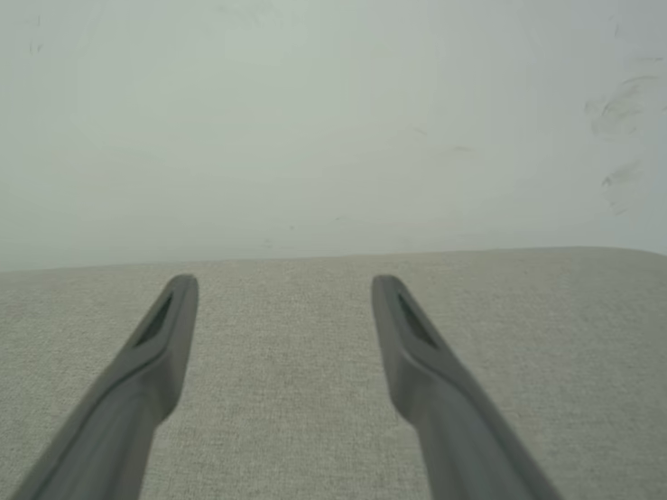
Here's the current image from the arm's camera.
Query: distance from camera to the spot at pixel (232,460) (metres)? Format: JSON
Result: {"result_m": 0.257}
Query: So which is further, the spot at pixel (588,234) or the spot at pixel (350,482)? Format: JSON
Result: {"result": "spot at pixel (588,234)"}
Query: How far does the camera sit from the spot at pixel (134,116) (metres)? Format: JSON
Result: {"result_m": 0.582}
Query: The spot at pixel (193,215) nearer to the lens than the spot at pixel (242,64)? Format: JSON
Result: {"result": false}
